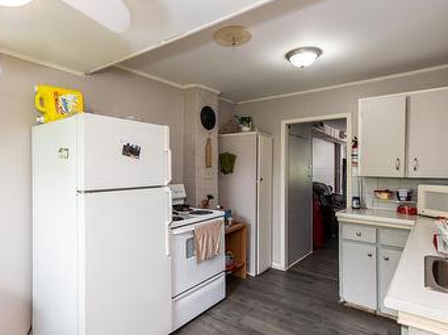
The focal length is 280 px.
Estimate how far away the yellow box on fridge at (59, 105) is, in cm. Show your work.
Edges: (34, 104), (84, 104)
Real size ≈ 38.0 cm
Size in the image = 84 - 34 = 50 px
Distance from the camera = focal length * real size / size in the image = 280 * 38.0 / 50 = 212.8 cm
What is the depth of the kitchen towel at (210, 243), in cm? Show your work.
Edges: (209, 221), (209, 260)
Real size ≈ 35.7 cm
Size in the image = 260 - 221 = 39 px
Distance from the camera = focal length * real size / size in the image = 280 * 35.7 / 39 = 256.3 cm
